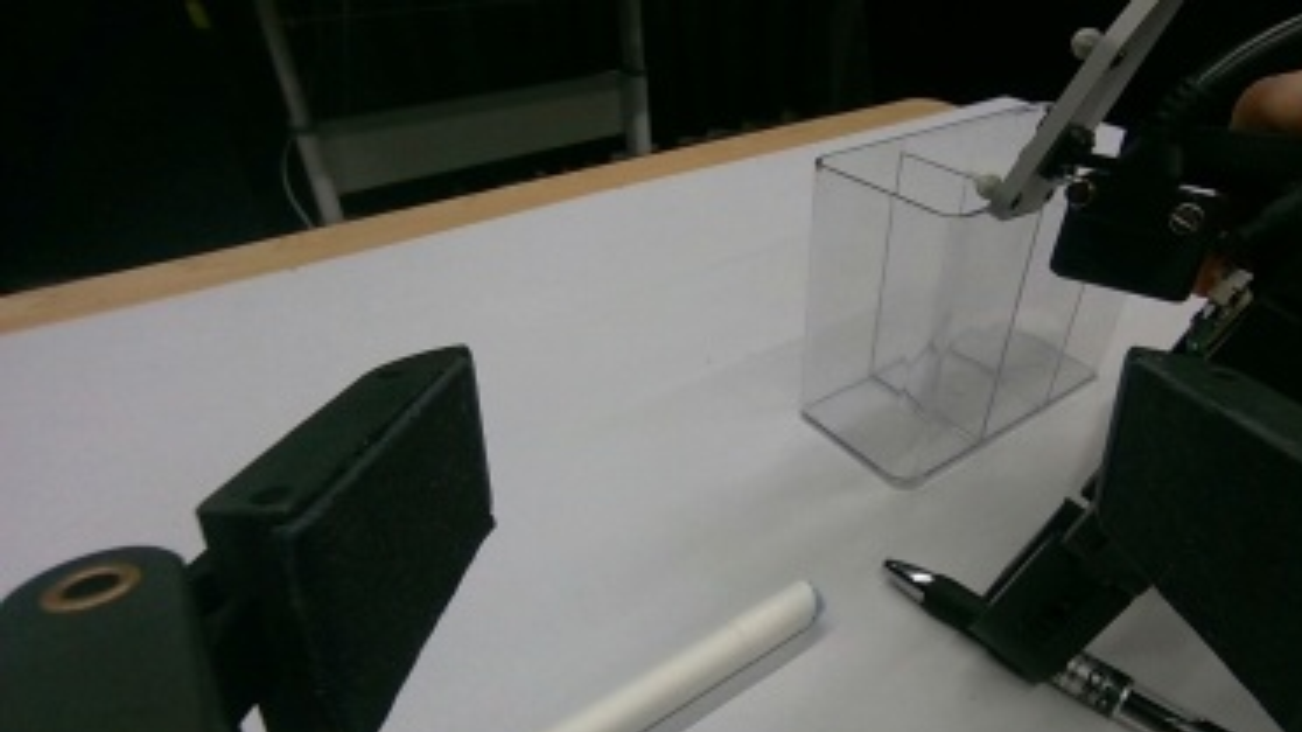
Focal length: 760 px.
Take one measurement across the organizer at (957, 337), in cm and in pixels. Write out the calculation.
Real size ≈ 11.5 cm
Edge pixels: (873, 144), (995, 435)
Size in the image = sqrt((995 - 873)^2 + (435 - 144)^2) = 316 px
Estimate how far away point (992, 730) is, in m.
0.196
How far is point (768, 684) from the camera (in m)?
0.207
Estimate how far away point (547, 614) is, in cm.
22.6
